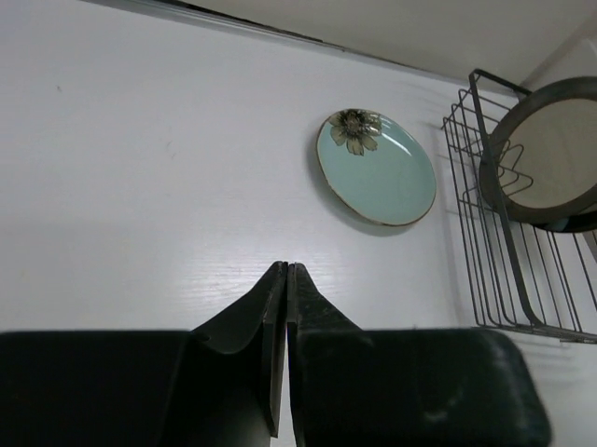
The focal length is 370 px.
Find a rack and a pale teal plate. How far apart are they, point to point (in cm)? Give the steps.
Rack: at (532, 275), depth ≈ 59.1 cm
Pale teal plate: at (376, 167), depth ≈ 54.4 cm
Difference across the image ≈ 31.4 cm
Depth difference = 59.1 - 54.4 = 4.7 cm
Straight-line distance = √(difference across the image² + depth difference²) = √(31.4² + 4.7²) = 31.7 cm
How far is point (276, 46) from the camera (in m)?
0.584
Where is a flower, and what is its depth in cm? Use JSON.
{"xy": [355, 126], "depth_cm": 55.5}
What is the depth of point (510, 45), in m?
0.736
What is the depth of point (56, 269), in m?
0.336
